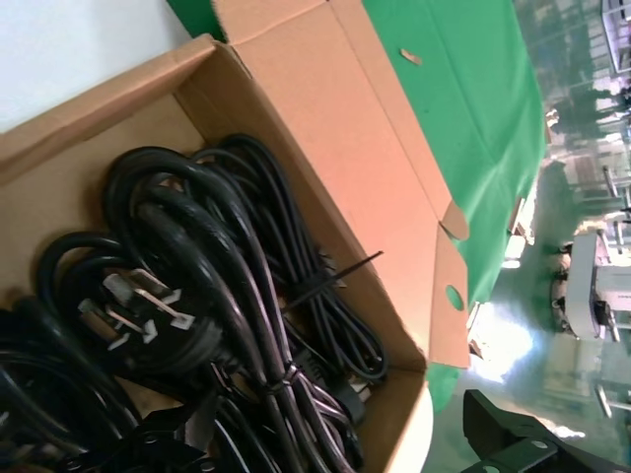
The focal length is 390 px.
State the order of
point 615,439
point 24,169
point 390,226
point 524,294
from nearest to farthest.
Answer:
point 24,169 → point 390,226 → point 524,294 → point 615,439

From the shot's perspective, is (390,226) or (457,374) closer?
(390,226)

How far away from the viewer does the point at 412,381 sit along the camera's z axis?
265 mm

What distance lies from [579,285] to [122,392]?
3.35 metres

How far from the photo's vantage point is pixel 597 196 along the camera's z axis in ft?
14.37

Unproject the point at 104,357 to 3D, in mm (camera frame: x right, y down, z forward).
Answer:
(-84, 47, 151)

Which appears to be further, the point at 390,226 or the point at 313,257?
the point at 390,226

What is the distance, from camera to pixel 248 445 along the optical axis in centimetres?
19.5

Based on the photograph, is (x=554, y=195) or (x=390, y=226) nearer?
(x=390, y=226)

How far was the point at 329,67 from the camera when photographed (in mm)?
269

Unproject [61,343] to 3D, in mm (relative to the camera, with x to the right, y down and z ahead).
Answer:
(-93, 38, 139)

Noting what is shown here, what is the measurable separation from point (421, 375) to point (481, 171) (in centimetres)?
32.2

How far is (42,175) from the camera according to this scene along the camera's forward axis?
16.5 cm

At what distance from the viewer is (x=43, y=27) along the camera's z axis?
168mm

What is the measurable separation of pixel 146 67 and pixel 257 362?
0.405 ft

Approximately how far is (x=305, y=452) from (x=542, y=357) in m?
3.38

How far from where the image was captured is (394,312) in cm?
24.6

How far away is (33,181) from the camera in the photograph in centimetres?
16.2

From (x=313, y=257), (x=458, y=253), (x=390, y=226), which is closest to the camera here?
(x=313, y=257)

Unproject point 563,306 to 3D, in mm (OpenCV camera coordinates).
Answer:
(1885, 522, 2935)

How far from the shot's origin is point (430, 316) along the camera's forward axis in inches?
11.63

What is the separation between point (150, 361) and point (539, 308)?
3.37m

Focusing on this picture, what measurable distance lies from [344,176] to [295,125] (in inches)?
1.91
